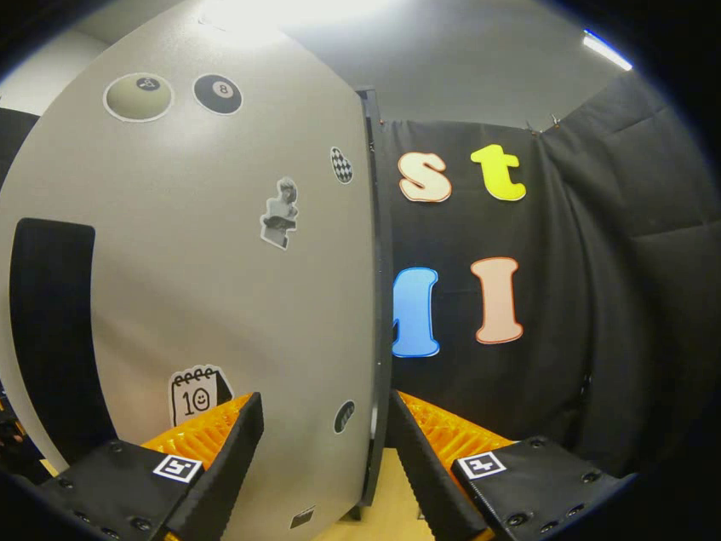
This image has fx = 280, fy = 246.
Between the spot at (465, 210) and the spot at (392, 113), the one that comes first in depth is the spot at (465, 210).
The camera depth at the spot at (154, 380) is 0.109 m.
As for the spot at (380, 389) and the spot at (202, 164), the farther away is the spot at (380, 389).
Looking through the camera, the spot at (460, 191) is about 0.884 m away.
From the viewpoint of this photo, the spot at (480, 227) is 0.846 m away.
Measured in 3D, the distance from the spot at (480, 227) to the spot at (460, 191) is 0.165 m.
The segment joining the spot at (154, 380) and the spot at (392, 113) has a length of 1.296 m.
